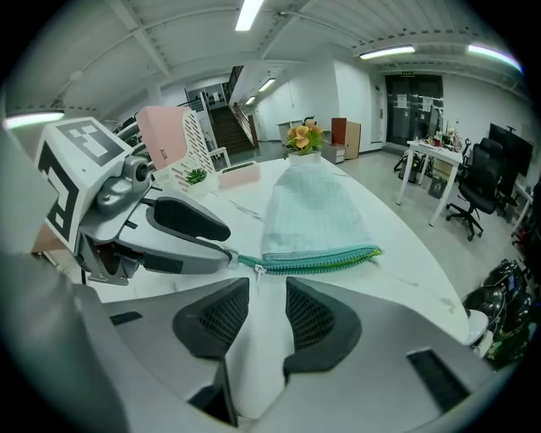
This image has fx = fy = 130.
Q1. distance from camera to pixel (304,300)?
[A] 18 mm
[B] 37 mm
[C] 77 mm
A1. C

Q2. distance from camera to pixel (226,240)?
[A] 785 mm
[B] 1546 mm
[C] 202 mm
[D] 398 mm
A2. C

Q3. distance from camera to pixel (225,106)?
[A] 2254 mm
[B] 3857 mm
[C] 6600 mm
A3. B

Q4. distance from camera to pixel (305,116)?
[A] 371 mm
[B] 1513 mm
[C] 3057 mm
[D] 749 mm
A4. C

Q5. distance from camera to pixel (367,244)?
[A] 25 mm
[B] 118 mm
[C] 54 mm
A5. B

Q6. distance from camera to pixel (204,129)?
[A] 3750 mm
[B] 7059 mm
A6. A

